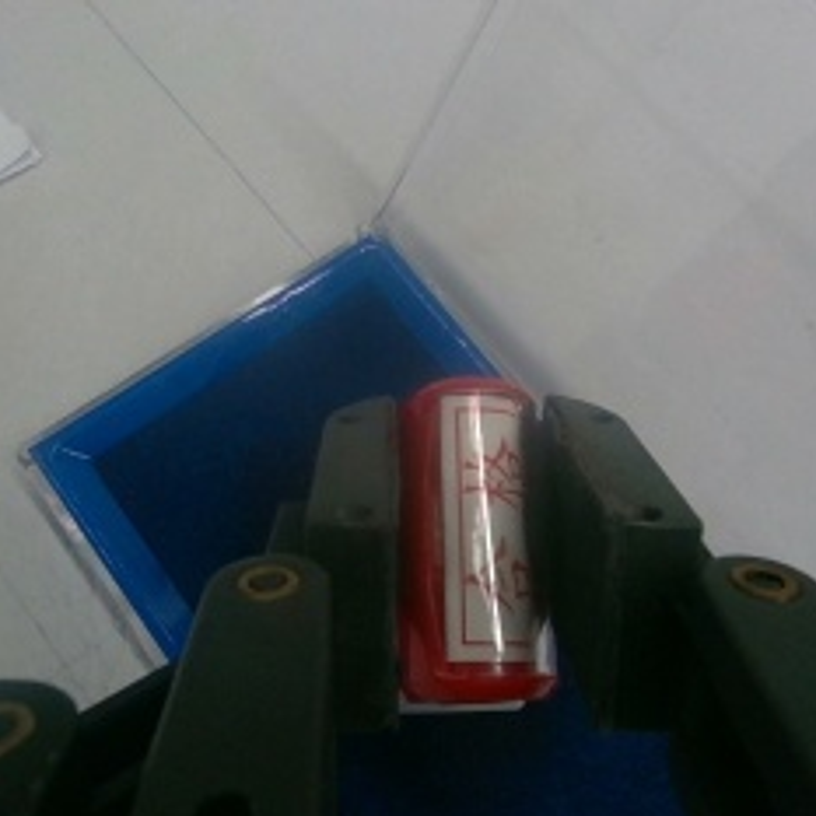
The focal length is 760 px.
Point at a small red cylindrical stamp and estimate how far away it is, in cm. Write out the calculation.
Location: (471, 635)
Edges: (456, 379), (481, 700)
Size in pixels = sqrt((481 - 456)**2 + (700 - 379)**2) = 322 px
Real size ~ 3.9 cm
Depth = focal length * real size / size in pixels = 760 * 3.9 / 322 = 9.2 cm
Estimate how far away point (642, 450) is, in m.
0.089
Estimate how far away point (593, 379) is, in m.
0.175
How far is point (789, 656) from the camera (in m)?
0.061
